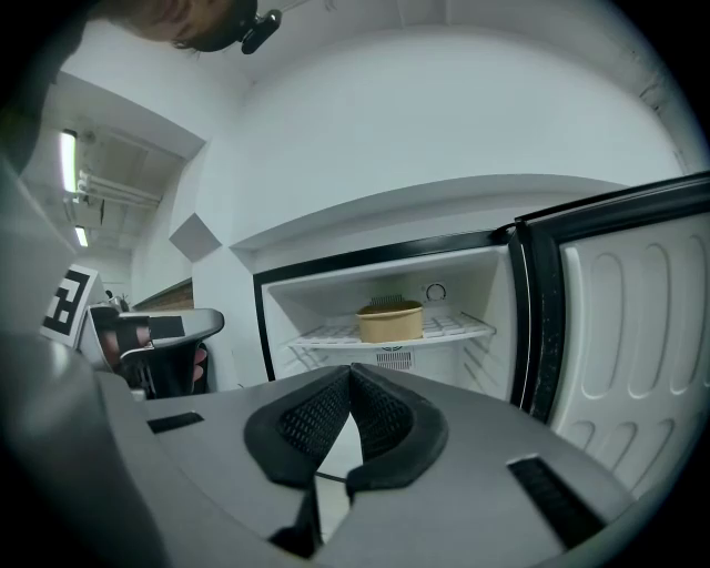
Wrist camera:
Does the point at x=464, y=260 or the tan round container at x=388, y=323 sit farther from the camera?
The tan round container at x=388, y=323.
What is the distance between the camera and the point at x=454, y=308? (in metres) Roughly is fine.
0.37 metres.
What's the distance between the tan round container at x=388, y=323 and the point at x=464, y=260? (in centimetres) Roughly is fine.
The distance is about 14 centimetres.
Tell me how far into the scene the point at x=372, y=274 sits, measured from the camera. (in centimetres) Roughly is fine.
The depth is 24 centimetres.
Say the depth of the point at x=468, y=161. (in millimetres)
398 millimetres or so.
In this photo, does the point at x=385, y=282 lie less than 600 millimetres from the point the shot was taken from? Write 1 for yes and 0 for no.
1
